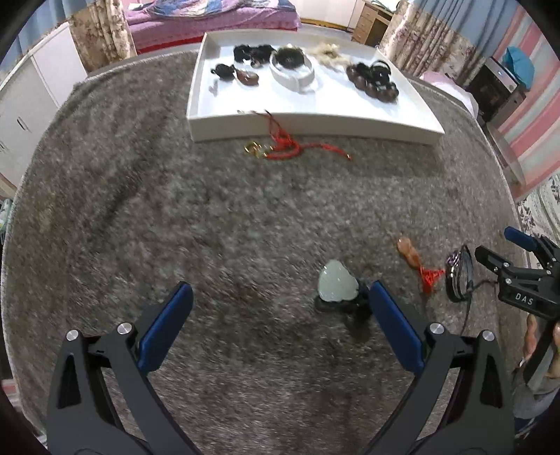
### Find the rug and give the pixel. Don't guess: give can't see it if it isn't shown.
<175, 217>

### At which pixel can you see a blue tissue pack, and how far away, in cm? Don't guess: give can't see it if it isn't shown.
can't see it

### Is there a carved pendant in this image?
Yes

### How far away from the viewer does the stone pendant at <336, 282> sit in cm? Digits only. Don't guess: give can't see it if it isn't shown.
15.9

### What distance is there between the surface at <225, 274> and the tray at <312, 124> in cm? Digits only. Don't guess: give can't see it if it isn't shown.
16.1

